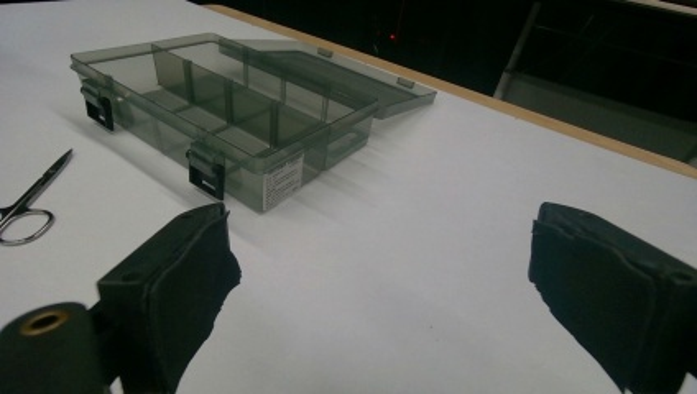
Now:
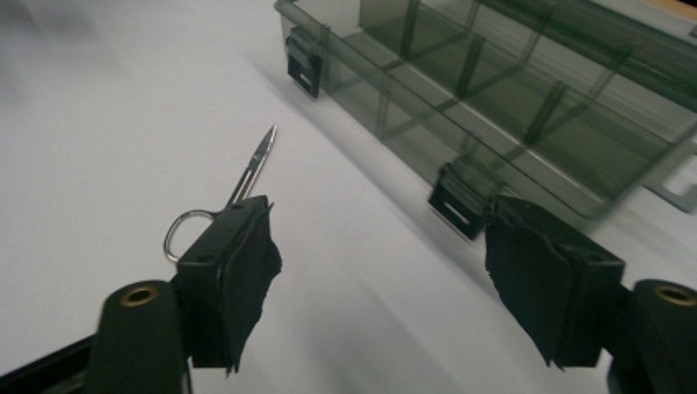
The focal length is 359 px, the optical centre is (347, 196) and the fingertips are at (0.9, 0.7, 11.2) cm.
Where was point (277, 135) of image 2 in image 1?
[72, 156]
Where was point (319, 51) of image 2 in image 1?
[107, 94]
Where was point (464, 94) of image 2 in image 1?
[233, 120]
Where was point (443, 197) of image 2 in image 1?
[200, 177]
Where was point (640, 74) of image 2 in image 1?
[339, 97]
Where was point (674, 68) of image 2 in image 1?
[351, 91]
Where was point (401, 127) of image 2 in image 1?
[182, 144]
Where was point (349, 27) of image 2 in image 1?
[150, 85]
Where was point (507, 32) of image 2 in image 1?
[267, 81]
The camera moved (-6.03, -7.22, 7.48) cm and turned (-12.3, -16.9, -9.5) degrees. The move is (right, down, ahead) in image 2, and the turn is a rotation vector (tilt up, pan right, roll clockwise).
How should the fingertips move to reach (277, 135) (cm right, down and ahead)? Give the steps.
Same point in image 1: (72, 156)
Lens distortion: small
Corrected for the turn = (72, 156) rotated by (12.3, 16.9, 9.5) degrees = (217, 54)
Parallax in y = 54 − 135 = -81 px
Pixels from centre = 54 − 196 = -142 px
Depth = (focal length × move down − pixels from centre × move ahead) ÷ parallax = (359 × (-7.22) − (-142) × 7.48) ÷ (-81) = (-2591.98 − (-1062.16)) ÷ (-81) = -1529.82 ÷ (-81) = 18.9 cm
Right of the camera = (x − centre x) × depth ÷ focal length = (277 − 347) × 18.9 ÷ 359 = -3.7 cm
Down from the camera = (y − centre y) × depth ÷ focal length = (135 − 196) × 18.9 ÷ 359 = -3.2 cm
Offset = (right, down, depth) − fingertips = (-3.7, -3.2, 18.9) − (0.9, 0.7, 11.2) = (-4.6, -3.9, 7.7) cm
Is that point where the fingertips would close? no
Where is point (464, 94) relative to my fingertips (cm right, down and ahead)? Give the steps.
Same point in image 1: (233, 120)
Lens distortion: small
Corrected for the turn = (233, 120) rotated by (12.3, 16.9, 9.5) degrees = (359, 30)
Parallax in x = 359 − 464 = -105 px
Pixels from centre = 359 − 347 = 12 px
Depth = (focal length × move right − pixels from centre × move ahead) ÷ parallax = (359 × (-6.03) − 12 × 7.48) ÷ (-105) = (-2164.77 − 89.76) ÷ (-105) = -2254.53 ÷ (-105) = 21.5 cm
Right of the camera = (x − centre x) × depth ÷ focal length = (464 − 347) × 21.5 ÷ 359 = 7.0 cm
Down from the camera = (y − centre y) × depth ÷ focal length = (94 − 196) × 21.5 ÷ 359 = -6.1 cm
Offset = (right, down, depth) − fingertips = (7.0, -6.1, 21.5) − (0.9, 0.7, 11.2) = (6.1, -6.8, 10.3) cm
Is that point where the fingertips would close? no
